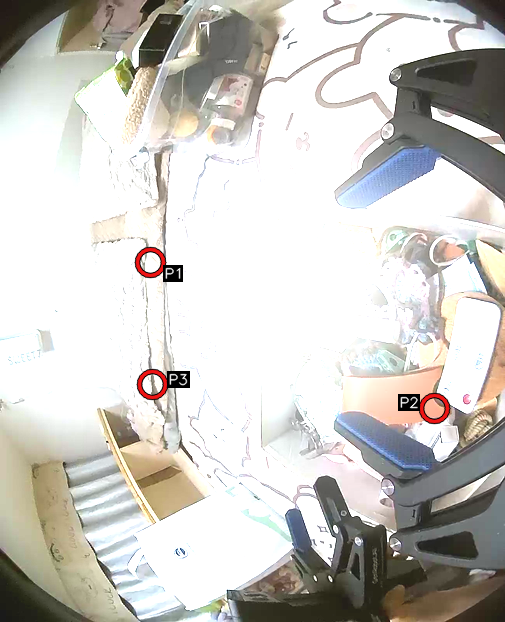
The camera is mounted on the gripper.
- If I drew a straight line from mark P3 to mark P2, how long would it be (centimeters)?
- 81.7 cm
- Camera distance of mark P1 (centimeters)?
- 65.7 cm
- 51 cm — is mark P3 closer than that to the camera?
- No
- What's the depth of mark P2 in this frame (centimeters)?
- 15.3 cm
